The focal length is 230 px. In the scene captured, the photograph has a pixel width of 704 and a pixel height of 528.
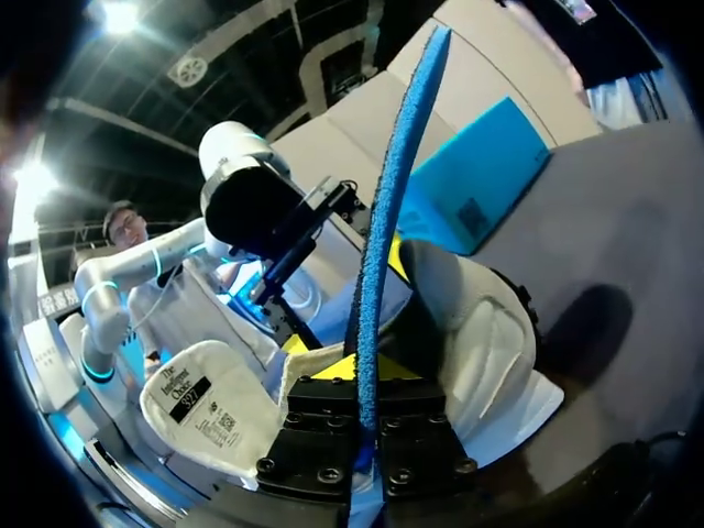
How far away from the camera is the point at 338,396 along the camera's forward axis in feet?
0.244

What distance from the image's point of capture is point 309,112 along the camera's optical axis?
4.375m

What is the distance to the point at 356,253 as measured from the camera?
1835 millimetres

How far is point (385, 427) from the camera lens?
0.213ft

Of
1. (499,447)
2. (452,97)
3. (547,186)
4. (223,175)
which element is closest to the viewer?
(499,447)

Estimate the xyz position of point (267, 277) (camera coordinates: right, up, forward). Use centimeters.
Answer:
(-8.9, -0.6, 19.3)

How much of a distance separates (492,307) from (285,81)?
5.461 meters

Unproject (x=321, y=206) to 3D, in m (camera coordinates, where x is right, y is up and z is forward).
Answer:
(-0.037, 0.051, 0.178)

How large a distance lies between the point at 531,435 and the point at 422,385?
3.33 inches

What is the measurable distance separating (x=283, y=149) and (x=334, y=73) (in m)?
3.998

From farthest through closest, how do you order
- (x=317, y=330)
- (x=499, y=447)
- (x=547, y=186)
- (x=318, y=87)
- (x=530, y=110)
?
(x=318, y=87) > (x=530, y=110) > (x=317, y=330) > (x=547, y=186) > (x=499, y=447)

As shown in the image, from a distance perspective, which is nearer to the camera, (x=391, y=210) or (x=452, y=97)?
(x=391, y=210)

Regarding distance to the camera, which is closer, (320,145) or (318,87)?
(320,145)

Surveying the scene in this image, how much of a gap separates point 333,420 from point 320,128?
2.187 metres

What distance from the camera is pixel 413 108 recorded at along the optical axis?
0.175 ft

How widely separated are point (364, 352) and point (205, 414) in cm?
11.2

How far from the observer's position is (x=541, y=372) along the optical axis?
111 millimetres

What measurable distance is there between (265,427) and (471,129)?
0.420 m

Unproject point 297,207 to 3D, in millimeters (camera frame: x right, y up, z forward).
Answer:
(-58, 52, 180)

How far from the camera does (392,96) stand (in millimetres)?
1748

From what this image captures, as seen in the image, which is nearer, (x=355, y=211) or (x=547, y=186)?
(x=355, y=211)

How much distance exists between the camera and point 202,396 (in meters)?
0.100

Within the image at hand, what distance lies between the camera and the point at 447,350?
92 millimetres
